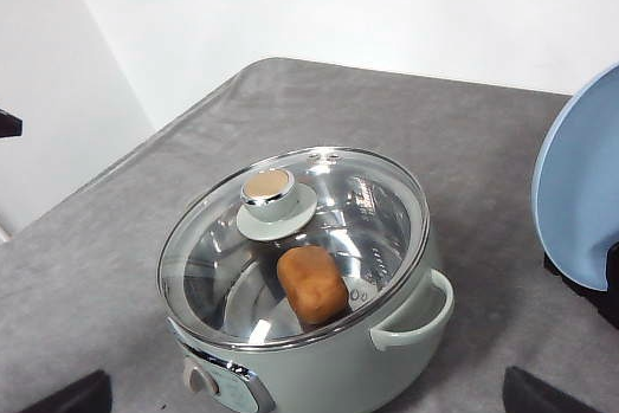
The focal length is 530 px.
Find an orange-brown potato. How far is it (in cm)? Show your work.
Location: (309, 273)
Edges: (287, 295), (338, 270)
Apparent size = sqrt((338 - 287)**2 + (295 - 270)**2) = 57 px
Physical size ~ 5.1 cm
Distance from the camera = focal length * physical size / apparent size = 530 * 5.1 / 57 = 47.4 cm
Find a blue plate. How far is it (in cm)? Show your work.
Location: (603, 185)
Edges: (603, 73), (603, 289)
Apparent size = 289 - 73 = 216 px
Physical size ~ 17.9 cm
Distance from the camera = focal length * physical size / apparent size = 530 * 17.9 / 216 = 43.9 cm
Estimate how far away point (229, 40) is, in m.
1.125
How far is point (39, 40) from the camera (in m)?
1.320
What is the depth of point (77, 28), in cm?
137.6
